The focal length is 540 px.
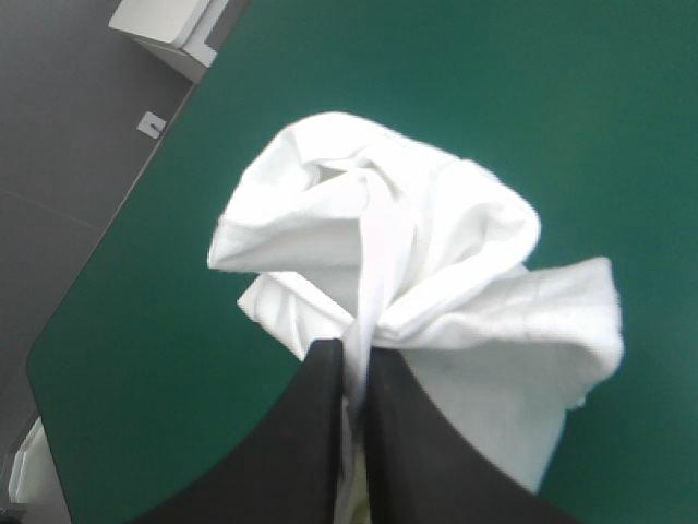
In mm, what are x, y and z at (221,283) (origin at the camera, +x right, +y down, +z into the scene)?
(-132, 49, 569)

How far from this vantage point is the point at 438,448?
3.03 inches

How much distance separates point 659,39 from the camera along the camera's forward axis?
14.64 inches

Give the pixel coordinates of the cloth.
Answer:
(393,262)

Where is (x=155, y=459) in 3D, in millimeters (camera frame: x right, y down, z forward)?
(-185, 215, 525)

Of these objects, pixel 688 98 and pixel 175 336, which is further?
pixel 175 336

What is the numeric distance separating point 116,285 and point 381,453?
69.5 cm

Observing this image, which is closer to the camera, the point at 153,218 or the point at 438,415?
the point at 438,415

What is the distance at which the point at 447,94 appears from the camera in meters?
0.47

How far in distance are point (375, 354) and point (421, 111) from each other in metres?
0.40

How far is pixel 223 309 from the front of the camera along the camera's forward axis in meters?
0.55

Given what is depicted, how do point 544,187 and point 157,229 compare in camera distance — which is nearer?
point 544,187

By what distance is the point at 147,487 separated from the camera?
516 mm

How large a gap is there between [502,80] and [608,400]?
0.853ft

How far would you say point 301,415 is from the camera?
86 mm

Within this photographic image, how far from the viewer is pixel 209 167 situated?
0.68 m

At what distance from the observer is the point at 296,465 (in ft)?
0.23

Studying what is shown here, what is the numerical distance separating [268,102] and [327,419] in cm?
60.5
